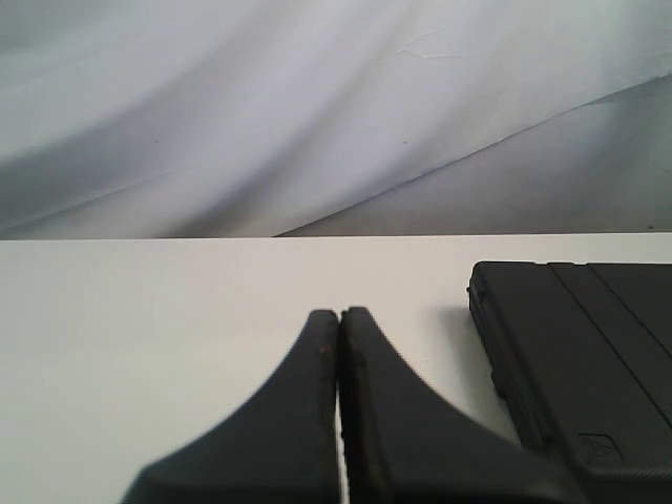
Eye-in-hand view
which is deeper the point at (x=121, y=478) or the point at (x=193, y=97) Answer: The point at (x=193, y=97)
How much more depth does the point at (x=302, y=35) have than the point at (x=511, y=422)? Answer: About 18.3 in
Tell me the distance from the camera to the point at (x=197, y=46). Answer: About 33.5 in
Compute the depth of the point at (x=114, y=214) in camera coordinates. Answer: About 37.4 in
Camera distance of the point at (x=54, y=152)? Answer: About 35.3 in
